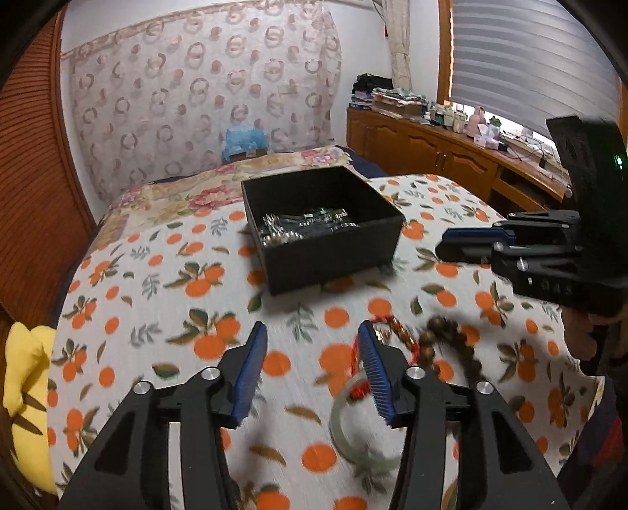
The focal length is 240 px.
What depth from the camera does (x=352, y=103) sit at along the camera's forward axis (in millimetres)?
1868

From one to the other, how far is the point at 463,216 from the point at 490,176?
1068 mm

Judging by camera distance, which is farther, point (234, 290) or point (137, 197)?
point (137, 197)

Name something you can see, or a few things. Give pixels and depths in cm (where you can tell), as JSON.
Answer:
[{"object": "orange-print white bedspread", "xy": [164, 282], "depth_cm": 21.7}, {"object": "square black open-topped box", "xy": [333, 251], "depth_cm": 19.7}, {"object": "pale green jade-like bangle", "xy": [355, 435]}]

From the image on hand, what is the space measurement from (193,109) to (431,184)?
1885mm

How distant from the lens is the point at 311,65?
1503 mm

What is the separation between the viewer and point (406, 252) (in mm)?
253

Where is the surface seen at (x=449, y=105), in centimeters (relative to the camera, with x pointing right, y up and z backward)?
(109.7, 130.5, -139.4)

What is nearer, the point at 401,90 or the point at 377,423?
the point at 377,423

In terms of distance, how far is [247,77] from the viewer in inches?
56.33

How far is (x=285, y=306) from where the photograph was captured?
201mm

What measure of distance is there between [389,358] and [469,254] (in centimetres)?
10.0

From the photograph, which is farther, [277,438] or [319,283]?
[319,283]

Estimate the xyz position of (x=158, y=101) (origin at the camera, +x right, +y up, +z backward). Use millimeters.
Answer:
(-1188, 1266, -1228)

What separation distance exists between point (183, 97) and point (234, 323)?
78.53 inches

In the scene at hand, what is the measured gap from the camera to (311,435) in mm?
126

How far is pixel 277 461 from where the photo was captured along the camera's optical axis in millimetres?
112

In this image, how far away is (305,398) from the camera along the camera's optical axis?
0.475ft
